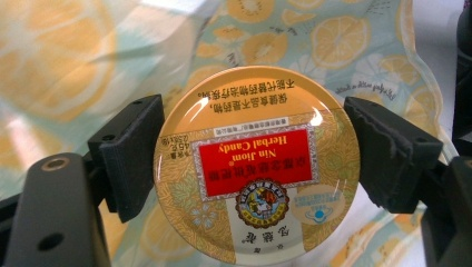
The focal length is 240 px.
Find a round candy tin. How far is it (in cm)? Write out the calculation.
Location: (256, 157)
Endpoints: (155, 165), (359, 165)
Size in pixels = 359 − 155 = 204 px
True size ≈ 6.9 cm
Distance = focal length × true size ÷ size in pixels = 240 × 6.9 ÷ 204 = 8.1 cm
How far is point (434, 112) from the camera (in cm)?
20.6
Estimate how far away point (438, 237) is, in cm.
6.3
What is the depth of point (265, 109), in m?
0.080
